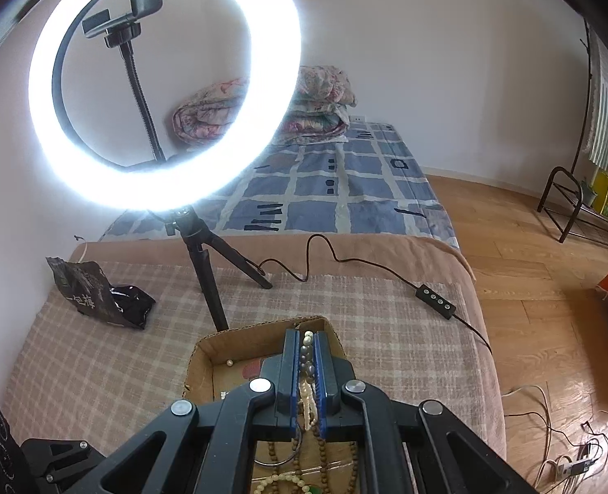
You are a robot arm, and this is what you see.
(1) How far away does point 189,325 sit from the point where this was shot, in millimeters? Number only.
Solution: 357
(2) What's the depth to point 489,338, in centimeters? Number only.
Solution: 61.0
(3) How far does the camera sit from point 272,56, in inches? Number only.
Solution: 5.1
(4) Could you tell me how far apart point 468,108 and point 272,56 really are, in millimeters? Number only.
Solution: 1557
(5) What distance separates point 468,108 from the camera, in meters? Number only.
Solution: 1.094
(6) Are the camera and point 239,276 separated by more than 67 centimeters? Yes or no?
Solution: no
